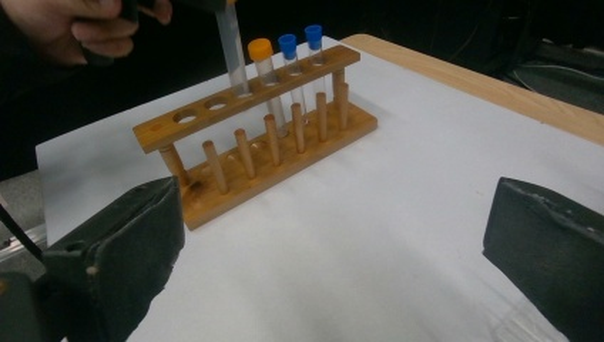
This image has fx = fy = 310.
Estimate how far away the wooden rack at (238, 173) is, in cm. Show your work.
Physical size ≈ 19.4 cm
Edge pixels: (173, 173), (348, 86)
Size in the image = √((348 − 173)² + (173 − 86)²) = 195 px
Depth = focal length × physical size / size in the image = 310 × 19.4 / 195 = 30.8 cm
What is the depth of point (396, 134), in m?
0.365
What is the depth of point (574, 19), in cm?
164.1
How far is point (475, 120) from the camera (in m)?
0.369
